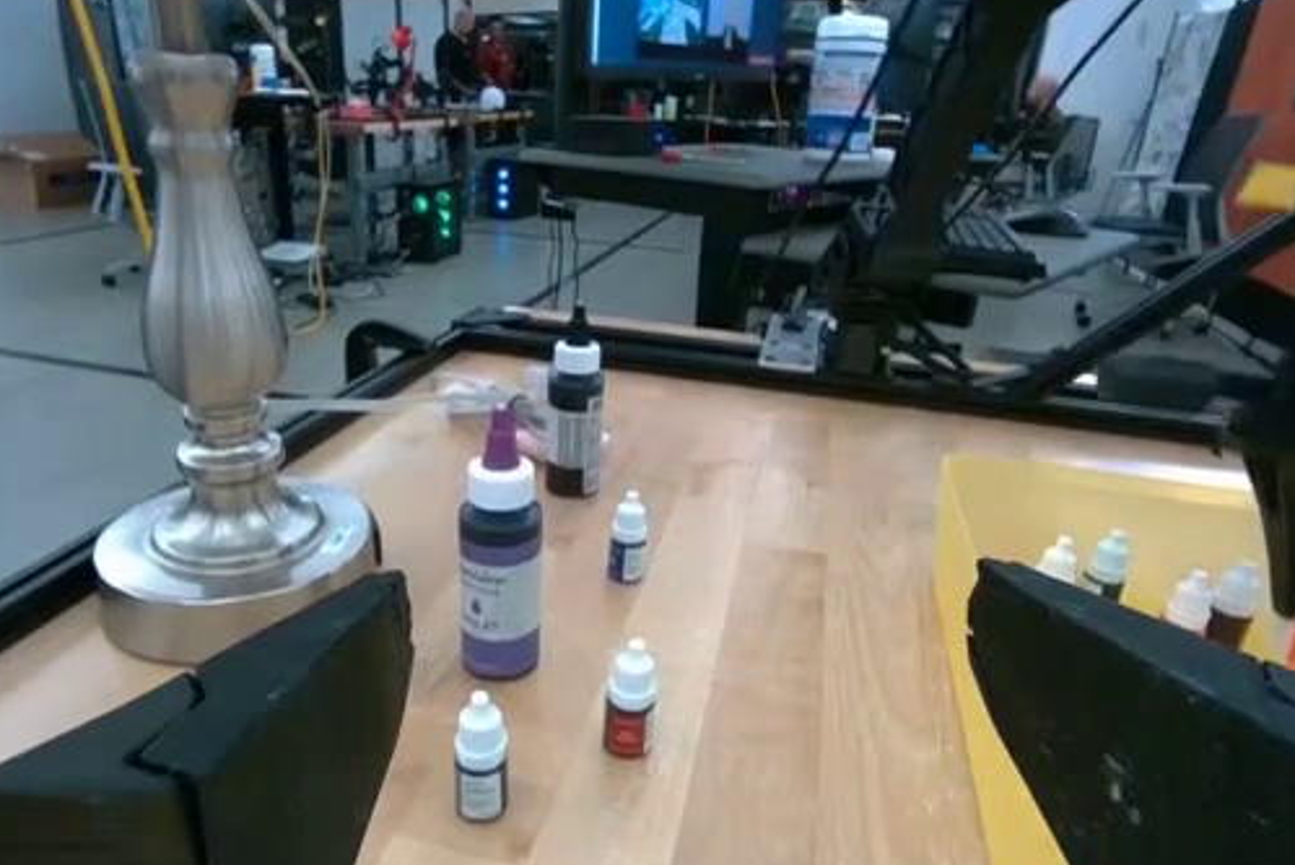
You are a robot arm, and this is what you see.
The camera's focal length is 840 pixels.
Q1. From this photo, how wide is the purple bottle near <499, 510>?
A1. 3.2 cm

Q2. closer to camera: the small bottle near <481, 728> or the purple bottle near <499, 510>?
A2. the small bottle

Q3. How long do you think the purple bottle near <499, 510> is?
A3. 11.5 cm

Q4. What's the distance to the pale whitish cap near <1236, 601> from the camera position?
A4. 38.5 cm

